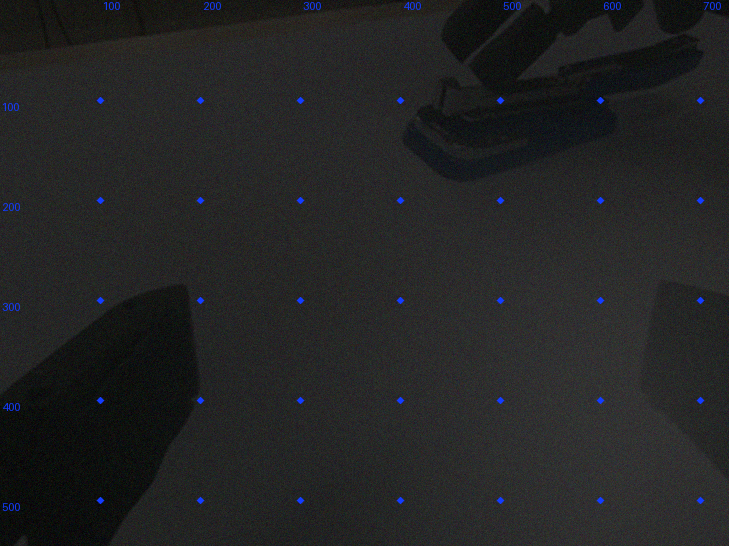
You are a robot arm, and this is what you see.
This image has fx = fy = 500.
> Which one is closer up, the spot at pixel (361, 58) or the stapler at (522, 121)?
the stapler at (522, 121)
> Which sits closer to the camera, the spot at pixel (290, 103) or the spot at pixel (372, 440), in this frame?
the spot at pixel (372, 440)
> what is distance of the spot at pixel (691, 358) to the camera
approximately 8.0 cm
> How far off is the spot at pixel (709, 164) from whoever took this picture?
approximately 28.8 cm
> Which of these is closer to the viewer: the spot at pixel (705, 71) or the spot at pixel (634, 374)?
the spot at pixel (634, 374)
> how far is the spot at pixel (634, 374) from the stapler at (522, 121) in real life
approximately 15.7 cm
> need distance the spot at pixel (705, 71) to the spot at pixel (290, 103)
approximately 33.8 cm
